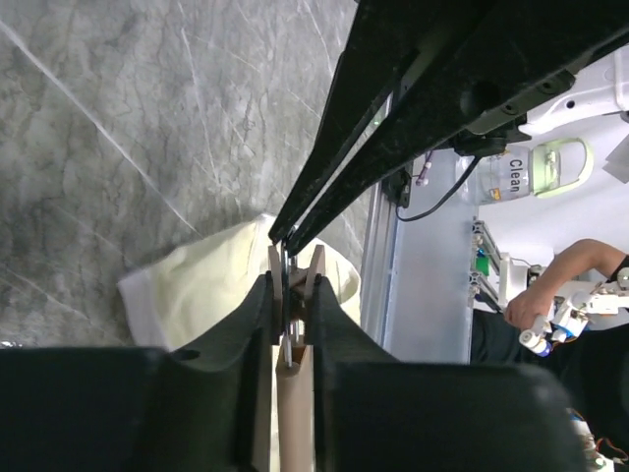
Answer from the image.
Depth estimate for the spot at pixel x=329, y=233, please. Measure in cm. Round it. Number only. 36
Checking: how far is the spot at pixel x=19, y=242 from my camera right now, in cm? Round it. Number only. 16
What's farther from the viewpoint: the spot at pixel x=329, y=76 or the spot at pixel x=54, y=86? spot at pixel x=329, y=76
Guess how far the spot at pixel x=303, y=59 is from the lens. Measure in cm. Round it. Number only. 33
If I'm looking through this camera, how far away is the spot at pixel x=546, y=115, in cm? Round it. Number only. 38
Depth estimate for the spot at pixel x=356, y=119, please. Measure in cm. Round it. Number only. 10
